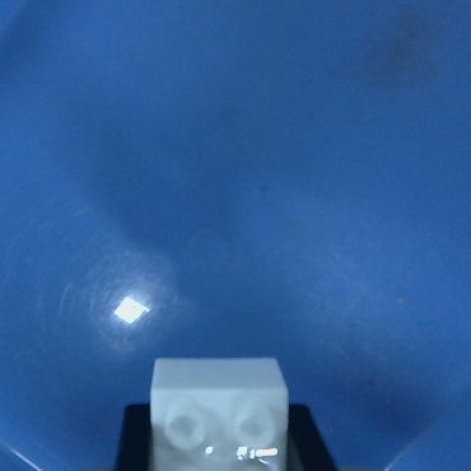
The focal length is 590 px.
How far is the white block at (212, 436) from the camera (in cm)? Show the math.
True span ≈ 3.0 cm
Opposite edges: (153, 436), (285, 436)
Span in the image = 285 - 153 = 132 px
Depth = focal length * true span / span in the image = 590 * 3.0 / 132 = 13.4 cm
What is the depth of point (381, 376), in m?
0.23
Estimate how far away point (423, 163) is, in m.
0.21
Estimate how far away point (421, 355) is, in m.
0.23
